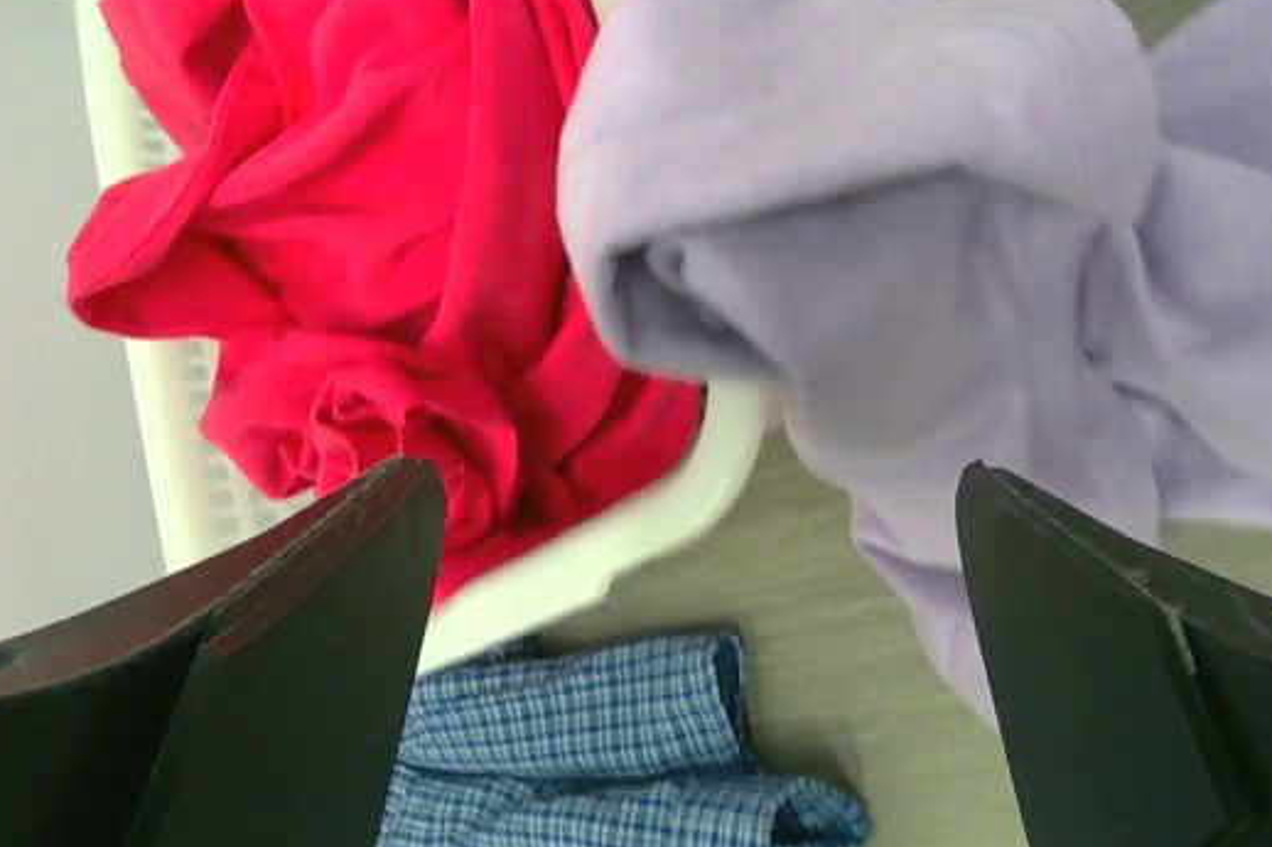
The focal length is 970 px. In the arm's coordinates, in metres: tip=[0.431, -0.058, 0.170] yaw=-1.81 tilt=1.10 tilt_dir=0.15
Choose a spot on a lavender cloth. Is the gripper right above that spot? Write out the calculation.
Lavender cloth: pixel (892, 195)
Where the gripper would land: (888, 476)
Offset right in the picture ≈ 0.014 m
Offset up in the picture ≈ 0.052 m
Picture right, in the arm's axes = (cos(yaw), sin(yaw)) = (cos(-1.81), sin(-1.81)) = (-0.237, -0.972)
Picture up, in the arm's axes = (-sin(yaw), cos(yaw)) = (0.972, -0.237)
Move = offset right * picture right + offset up * picture up = 0.014 * (-0.237, -0.972) + 0.052 * (0.972, -0.237) = (0.047, -0.026) m
Target = tip + move = (0.431, -0.058) + (0.047, -0.026) = (0.478, -0.084) m
Distance to move = sqrt(0.047^2 + (-0.026)^2) = 0.054 m
Lined up (within 0.02 m)? 0.054 >= 0.02, so no
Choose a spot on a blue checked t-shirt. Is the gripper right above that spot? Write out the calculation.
Blue checked t-shirt: pixel (580, 804)
Where the gripper would land: (888, 476)
Offset right in the picture ≈ -0.143 m
Offset up in the picture ≈ -0.112 m
Picture right, in the arm's axes = (cos(yaw), sin(yaw)) = (cos(-1.81), sin(-1.81)) = (-0.237, -0.972)
Picture up, in the arm's axes = (-sin(yaw), cos(yaw)) = (0.972, -0.237)
Move = offset right * picture right + offset up * picture up = -0.143 * (-0.237, -0.972) + (-0.112) * (0.972, -0.237) = (-0.075, 0.166) m
Target = tip + move = (0.431, -0.058) + (-0.075, 0.166) = (0.356, 0.108) m
Distance to move = sqrt((-0.075)^2 + 0.166^2) = 0.182 m
Lined up (within 0.02 m)? 0.182 >= 0.02, so no
